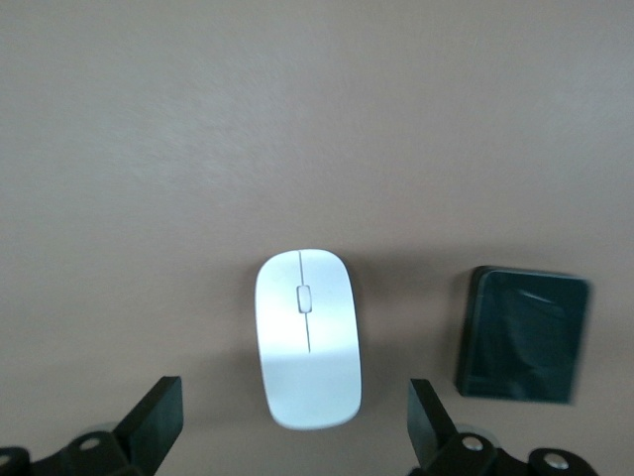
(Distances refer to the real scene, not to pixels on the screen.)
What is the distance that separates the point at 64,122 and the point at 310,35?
14.7 centimetres

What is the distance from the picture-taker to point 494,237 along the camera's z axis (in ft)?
0.754

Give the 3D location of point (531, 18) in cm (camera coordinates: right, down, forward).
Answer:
(12.0, -12.7, 21.7)

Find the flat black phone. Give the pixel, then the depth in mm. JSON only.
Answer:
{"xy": [522, 336], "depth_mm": 215}

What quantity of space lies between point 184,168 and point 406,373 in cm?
18.1

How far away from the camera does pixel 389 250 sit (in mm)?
228

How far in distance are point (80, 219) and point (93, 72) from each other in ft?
0.271

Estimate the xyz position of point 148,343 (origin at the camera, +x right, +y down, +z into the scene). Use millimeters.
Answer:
(-103, 61, 230)

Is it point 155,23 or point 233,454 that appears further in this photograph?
point 233,454

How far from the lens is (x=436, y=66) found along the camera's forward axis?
21.8 cm

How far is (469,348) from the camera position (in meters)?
0.218

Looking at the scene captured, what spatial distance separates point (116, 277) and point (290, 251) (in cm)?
10.4

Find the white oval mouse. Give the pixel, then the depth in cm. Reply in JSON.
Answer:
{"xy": [308, 340], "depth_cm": 20.7}

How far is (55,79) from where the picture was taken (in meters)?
0.211

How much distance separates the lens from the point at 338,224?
22.5 cm

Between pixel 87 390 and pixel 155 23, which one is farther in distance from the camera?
pixel 87 390

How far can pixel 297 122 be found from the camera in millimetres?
219

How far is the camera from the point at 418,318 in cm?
23.3
